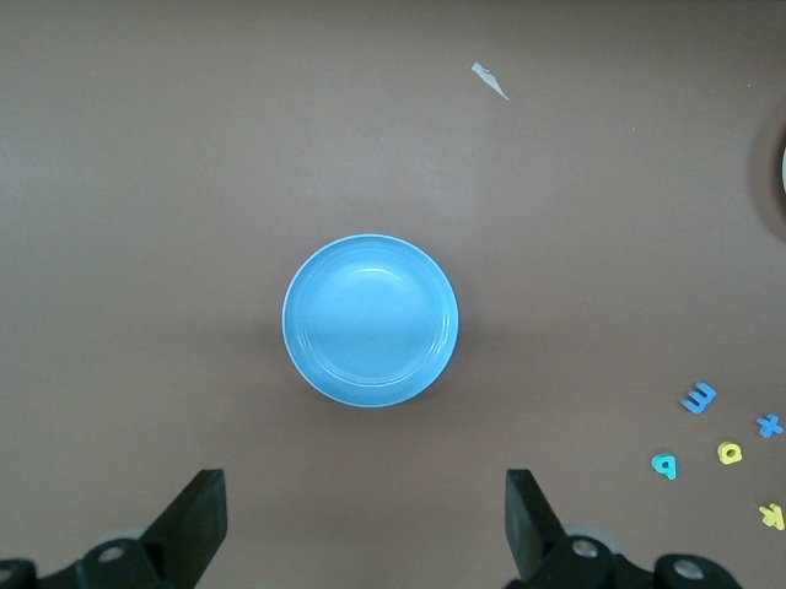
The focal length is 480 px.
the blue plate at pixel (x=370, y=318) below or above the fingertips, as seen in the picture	above
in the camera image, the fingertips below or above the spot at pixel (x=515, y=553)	above
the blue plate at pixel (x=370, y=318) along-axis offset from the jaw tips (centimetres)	38.6
